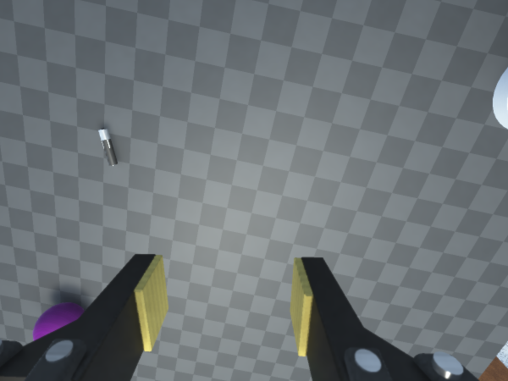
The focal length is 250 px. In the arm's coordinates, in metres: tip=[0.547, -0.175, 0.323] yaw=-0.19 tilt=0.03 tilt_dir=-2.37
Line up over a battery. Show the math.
Battery: at (107, 146)
Spot straight below the gripper: (246, 152)
Error right in the image ~ -0.168 m
Error up in the image ~ 0.007 m
Image right, in the arm's axes = (cos(yaw), sin(yaw)) = (cos(-0.19), sin(-0.19)) = (0.982, -0.189)
Image up, in the arm's axes = (-sin(yaw), cos(yaw)) = (0.189, 0.982)
Move = error right * image right + error up * image up = -0.168 * (0.982, -0.189) + 0.007 * (0.189, 0.982) = (-0.164, 0.039) m
Goal = tip + move = (0.547, -0.175) + (-0.164, 0.039) = (0.383, -0.136) m
Length of the move = sqrt((-0.164)**2 + 0.039**2) = 0.169 m
Lined up already (within 0.02 m)? 0.169 >= 0.02, so no
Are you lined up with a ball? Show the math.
Ball: at (56, 318)
Spot straight below the gripper: (246, 152)
Error right in the image ~ -0.267 m
Error up in the image ~ -0.231 m
Image right, in the arm's axes = (cos(yaw), sin(yaw)) = (cos(-0.19), sin(-0.19)) = (0.982, -0.189)
Image up, in the arm's axes = (-sin(yaw), cos(yaw)) = (0.189, 0.982)
Move = error right * image right + error up * image up = -0.267 * (0.982, -0.189) + (-0.231) * (0.189, 0.982) = (-0.306, -0.176) m
Goal = tip + move = (0.547, -0.175) + (-0.306, -0.176) = (0.241, -0.351) m
Length of the move = sqrt((-0.306)**2 + (-0.176)**2) = 0.353 m
Lined up (within 0.02 m)? 0.353 >= 0.02, so no
